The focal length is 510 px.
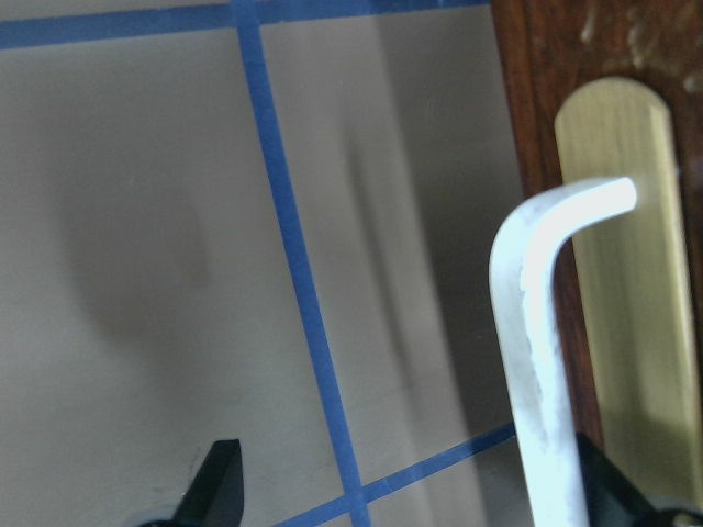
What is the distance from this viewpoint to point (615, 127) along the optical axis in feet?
0.429

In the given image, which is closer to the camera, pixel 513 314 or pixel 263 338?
pixel 513 314

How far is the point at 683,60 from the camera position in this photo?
0.119 metres

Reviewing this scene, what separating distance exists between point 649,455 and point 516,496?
0.595 feet

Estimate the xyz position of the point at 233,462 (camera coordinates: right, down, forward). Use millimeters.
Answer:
(-32, 53, 136)

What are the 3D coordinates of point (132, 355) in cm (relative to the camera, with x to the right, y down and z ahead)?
(-9.5, 3.9, 21.9)

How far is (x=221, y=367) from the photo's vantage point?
23.3 centimetres

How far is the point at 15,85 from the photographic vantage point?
19.4cm

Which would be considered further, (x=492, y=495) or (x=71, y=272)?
(x=492, y=495)

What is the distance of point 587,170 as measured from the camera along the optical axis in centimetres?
14.1

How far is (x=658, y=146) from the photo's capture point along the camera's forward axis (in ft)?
0.404

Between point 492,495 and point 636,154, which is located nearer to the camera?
point 636,154

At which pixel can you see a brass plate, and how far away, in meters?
(643, 298), 0.136 meters

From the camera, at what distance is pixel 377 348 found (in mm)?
262

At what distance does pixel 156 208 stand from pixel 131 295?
0.128 feet

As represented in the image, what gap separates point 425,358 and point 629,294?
145mm

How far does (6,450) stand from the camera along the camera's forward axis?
0.672ft

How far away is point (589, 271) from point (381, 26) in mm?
162
